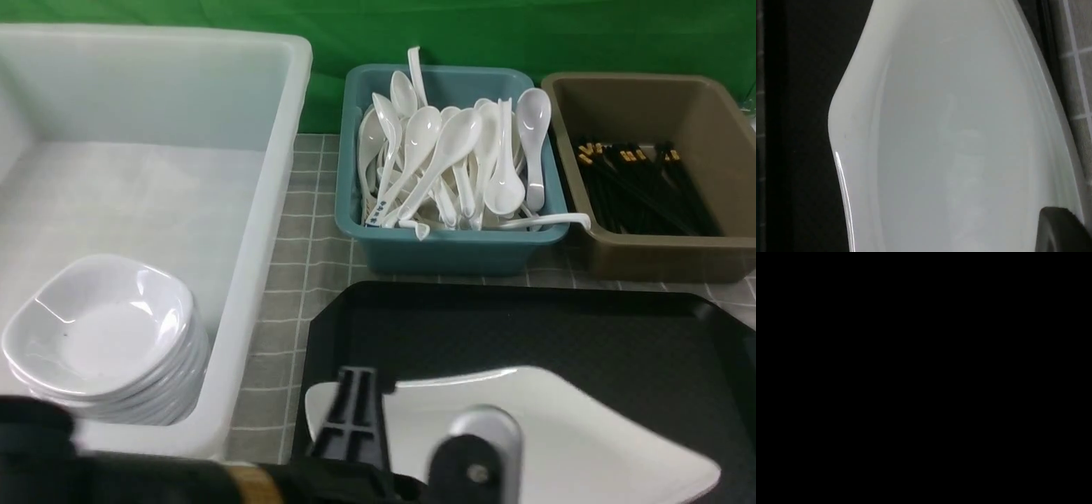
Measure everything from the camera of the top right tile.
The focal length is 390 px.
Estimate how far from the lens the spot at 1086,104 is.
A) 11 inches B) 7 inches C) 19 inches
A)
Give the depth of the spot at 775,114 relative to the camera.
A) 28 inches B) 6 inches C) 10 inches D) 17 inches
D)
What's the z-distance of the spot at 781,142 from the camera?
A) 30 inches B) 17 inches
B)
